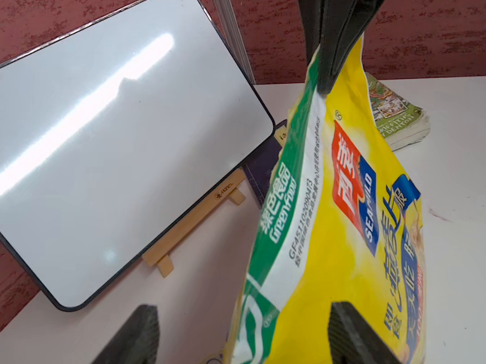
1. Please tell me the depth of the wooden easel at 155,255 as seen from the camera.
A) 42.4 centimetres B) 82.9 centimetres
A
2. is it lined up with the yellow pouch at 338,246 within 3 centimetres or not
A) Yes B) No
B
3. How far is it, along the gripper's heading, from the fingertips to the yellow pouch at 338,246?
A) 13.3 centimetres B) 6.5 centimetres
B
4. The gripper must shift which way to line up with the wooden easel at 155,255, left or right?
A) left B) right
A
